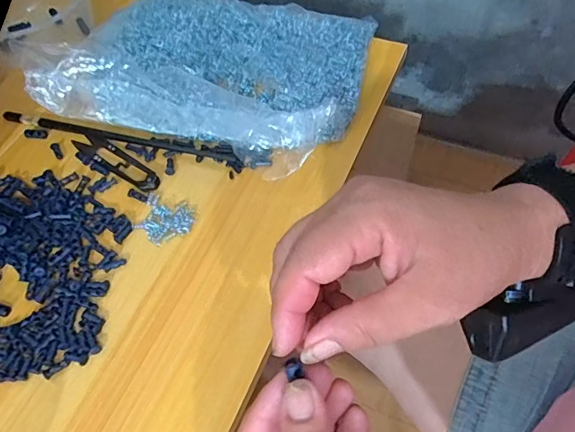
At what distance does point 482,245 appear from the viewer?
0.180 m

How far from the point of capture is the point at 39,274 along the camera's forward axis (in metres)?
0.328

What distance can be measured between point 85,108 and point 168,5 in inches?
5.03

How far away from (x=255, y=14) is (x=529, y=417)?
40.3 centimetres

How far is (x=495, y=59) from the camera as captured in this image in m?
0.747

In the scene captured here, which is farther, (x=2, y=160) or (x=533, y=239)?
(x=2, y=160)

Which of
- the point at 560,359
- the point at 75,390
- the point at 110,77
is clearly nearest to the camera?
the point at 75,390

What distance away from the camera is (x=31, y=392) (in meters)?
0.288

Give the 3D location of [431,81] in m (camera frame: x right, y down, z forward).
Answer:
(0.266, -0.248, 0.837)

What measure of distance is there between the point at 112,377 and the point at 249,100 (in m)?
0.239

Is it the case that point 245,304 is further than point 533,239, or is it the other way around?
point 245,304

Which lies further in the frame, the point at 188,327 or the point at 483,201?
the point at 188,327

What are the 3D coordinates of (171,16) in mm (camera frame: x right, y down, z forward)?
(-105, -180, 419)

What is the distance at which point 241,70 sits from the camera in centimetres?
41.5

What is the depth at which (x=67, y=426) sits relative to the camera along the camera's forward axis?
276 mm

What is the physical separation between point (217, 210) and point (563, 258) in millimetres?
237

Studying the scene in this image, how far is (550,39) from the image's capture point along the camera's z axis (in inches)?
26.71

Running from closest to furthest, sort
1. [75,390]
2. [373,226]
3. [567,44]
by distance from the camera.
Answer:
1. [373,226]
2. [75,390]
3. [567,44]

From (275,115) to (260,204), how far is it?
7.4cm

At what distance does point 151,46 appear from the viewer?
1.343 ft

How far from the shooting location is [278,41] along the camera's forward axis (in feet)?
1.364

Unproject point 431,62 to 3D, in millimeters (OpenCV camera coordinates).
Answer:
(257, -272, 804)
